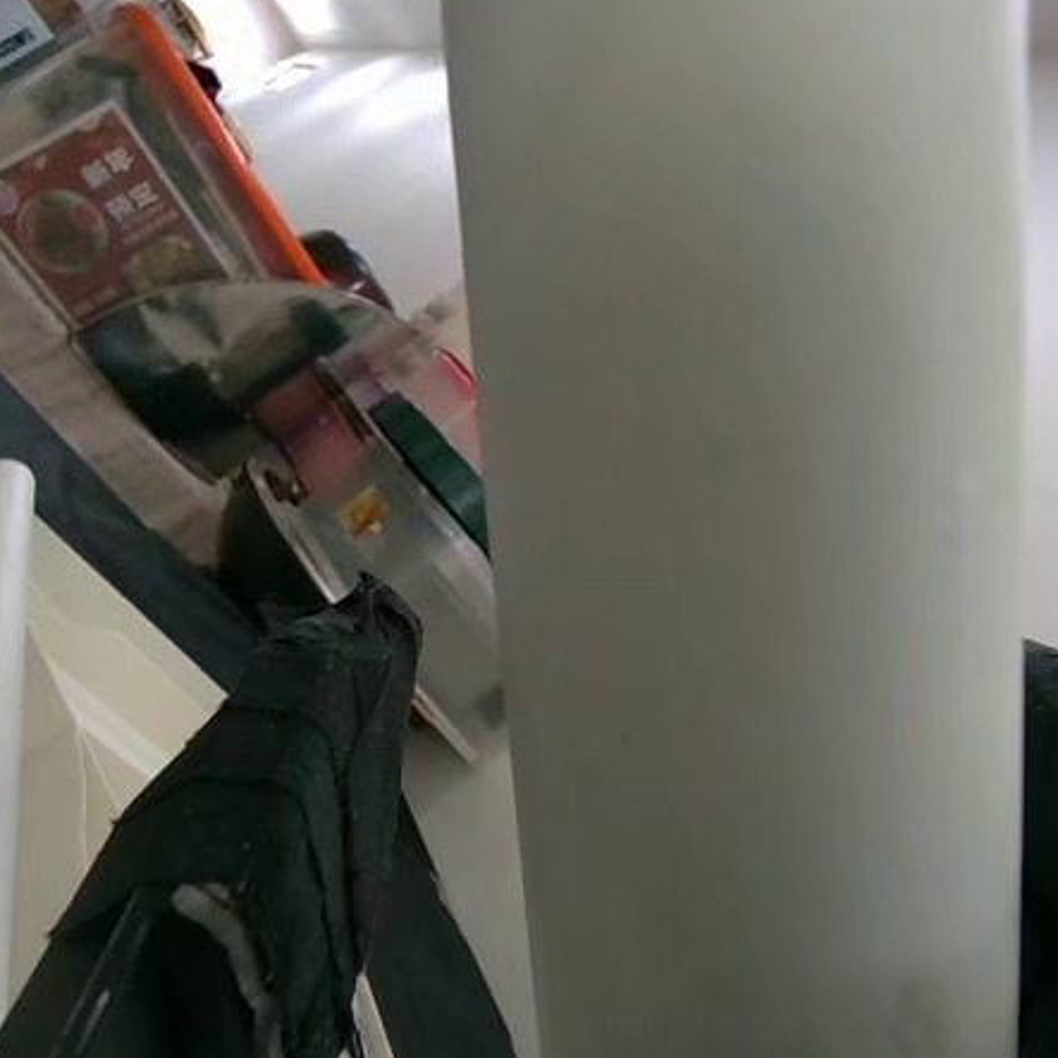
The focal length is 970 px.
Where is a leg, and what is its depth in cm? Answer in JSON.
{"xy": [748, 519], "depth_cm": 6.2}
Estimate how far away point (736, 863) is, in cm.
6.5
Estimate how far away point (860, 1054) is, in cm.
6.5
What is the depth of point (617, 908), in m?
0.069
